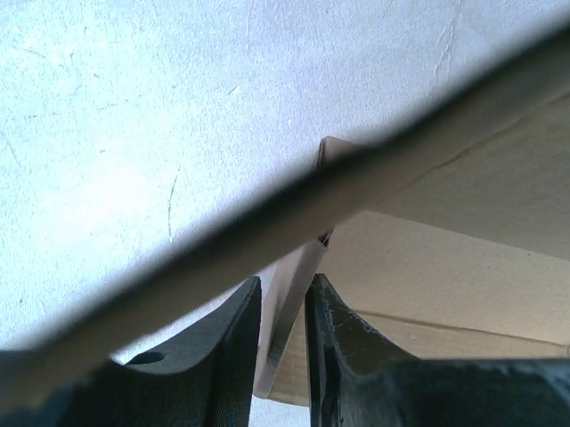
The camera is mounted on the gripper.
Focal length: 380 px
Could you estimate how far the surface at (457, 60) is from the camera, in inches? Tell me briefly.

The depth is 7.1 in.

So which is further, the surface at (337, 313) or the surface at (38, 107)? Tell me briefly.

The surface at (38, 107) is the more distant one.

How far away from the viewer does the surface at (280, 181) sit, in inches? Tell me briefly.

Its depth is about 7.1 in.

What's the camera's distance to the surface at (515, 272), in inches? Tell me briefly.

The depth is 7.7 in.

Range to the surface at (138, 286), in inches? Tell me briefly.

About 7.2 in from the camera.

